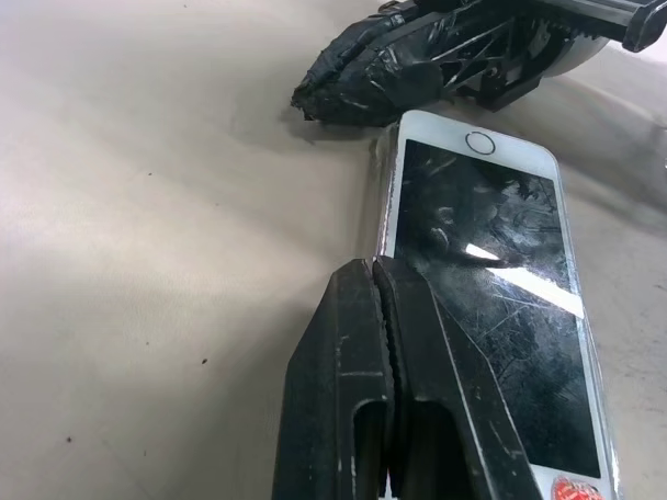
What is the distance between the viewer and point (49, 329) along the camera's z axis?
87 mm

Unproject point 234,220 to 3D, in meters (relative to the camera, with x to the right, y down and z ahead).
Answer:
(-0.025, -0.007, 0.110)

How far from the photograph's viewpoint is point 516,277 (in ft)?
0.350

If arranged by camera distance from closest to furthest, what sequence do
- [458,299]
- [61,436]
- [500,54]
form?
[61,436] → [458,299] → [500,54]

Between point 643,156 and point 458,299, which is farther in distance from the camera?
point 643,156

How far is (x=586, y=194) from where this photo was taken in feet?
0.502

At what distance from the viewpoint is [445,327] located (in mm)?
68

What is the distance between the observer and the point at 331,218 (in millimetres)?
120

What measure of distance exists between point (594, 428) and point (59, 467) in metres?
0.105

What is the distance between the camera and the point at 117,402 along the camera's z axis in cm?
8.2

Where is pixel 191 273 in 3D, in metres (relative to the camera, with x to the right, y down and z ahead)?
(-0.033, 0.005, 0.099)

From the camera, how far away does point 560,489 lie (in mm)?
82

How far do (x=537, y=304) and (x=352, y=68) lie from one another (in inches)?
3.16

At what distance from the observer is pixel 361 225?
12.2cm

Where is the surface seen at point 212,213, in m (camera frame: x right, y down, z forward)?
(-0.031, -0.009, 0.110)

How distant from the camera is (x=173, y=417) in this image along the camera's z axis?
8.2 cm

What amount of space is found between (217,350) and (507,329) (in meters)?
0.064

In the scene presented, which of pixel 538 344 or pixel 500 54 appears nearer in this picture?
pixel 538 344

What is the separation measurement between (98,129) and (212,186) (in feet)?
0.120

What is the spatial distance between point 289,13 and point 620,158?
5.74 inches

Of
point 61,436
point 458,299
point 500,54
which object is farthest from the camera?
point 500,54

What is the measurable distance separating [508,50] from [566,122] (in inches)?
2.16

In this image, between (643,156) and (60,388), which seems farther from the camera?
(643,156)
